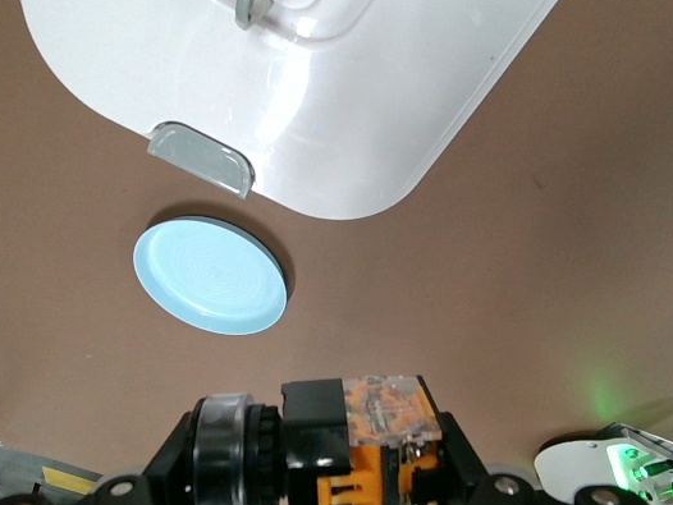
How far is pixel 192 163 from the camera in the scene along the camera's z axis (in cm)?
30.6

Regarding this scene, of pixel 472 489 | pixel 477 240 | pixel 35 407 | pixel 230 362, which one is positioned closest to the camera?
pixel 472 489

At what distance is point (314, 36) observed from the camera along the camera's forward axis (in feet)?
0.814

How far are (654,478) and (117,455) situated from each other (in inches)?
39.06

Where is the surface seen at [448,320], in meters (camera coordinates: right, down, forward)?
(0.135, 0.081, 0.593)

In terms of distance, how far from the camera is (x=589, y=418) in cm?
67.3

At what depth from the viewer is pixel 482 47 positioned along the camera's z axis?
23.5 centimetres

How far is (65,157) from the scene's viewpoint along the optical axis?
21.07 inches

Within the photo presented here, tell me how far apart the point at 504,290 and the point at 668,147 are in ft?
0.700

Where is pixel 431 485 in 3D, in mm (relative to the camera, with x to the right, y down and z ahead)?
(24, 59, 124)

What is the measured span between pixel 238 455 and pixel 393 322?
1.654 ft

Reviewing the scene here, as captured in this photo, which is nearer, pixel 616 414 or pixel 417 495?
pixel 417 495

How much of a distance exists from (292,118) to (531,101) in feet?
0.740

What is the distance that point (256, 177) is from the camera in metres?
0.310

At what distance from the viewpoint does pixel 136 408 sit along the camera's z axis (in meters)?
0.899

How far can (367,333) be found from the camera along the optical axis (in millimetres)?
636

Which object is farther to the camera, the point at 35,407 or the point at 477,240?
the point at 35,407

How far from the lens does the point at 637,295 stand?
0.514 metres

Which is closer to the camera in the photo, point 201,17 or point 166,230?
point 201,17

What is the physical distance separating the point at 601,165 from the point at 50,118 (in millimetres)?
530

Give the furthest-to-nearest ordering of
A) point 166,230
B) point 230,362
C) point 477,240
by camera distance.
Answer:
point 230,362 > point 166,230 > point 477,240

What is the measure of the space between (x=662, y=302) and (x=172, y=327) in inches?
24.20

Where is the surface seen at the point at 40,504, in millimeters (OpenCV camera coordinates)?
(-63, 54, 107)
